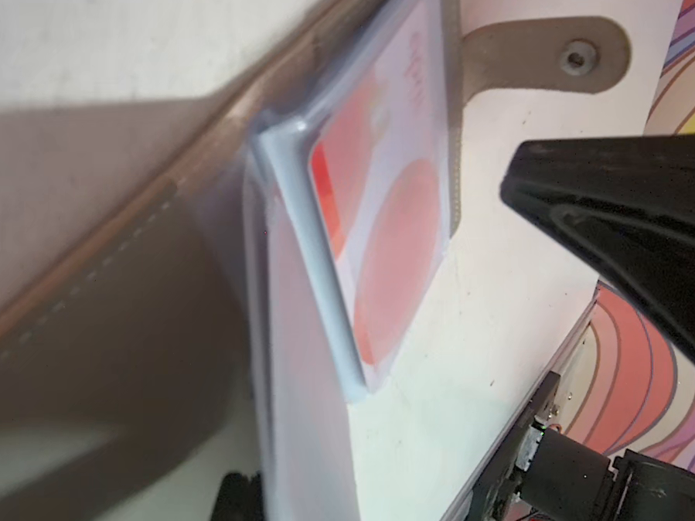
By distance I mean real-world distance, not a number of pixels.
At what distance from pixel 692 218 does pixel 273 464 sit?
0.100 m

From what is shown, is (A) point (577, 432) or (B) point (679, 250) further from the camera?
(A) point (577, 432)

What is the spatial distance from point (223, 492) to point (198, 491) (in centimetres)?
2.8

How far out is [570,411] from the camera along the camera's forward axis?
80.6 cm

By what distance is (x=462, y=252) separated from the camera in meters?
0.233

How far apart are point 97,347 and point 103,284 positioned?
0.010m

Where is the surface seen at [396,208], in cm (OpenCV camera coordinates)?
(1.1, -1.3, 13.7)

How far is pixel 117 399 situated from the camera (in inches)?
3.34

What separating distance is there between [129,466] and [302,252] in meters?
0.050

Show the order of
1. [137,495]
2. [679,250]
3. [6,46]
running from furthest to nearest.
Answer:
[679,250], [137,495], [6,46]

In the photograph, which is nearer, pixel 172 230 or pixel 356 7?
pixel 172 230

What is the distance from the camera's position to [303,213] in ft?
0.327

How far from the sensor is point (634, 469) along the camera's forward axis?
445 millimetres

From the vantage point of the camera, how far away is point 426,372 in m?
0.244

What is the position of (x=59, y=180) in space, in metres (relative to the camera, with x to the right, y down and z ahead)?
(-0.040, -0.010, 0.065)

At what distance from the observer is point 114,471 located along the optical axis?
89 millimetres

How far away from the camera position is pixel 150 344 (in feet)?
0.286

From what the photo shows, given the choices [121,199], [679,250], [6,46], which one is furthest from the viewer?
[679,250]

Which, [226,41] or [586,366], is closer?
[226,41]

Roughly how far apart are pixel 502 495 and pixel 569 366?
0.878 ft

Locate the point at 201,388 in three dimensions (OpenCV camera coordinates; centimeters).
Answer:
(-3.0, 2.4, 10.3)

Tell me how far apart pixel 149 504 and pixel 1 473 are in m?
0.035

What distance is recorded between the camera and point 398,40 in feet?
0.372
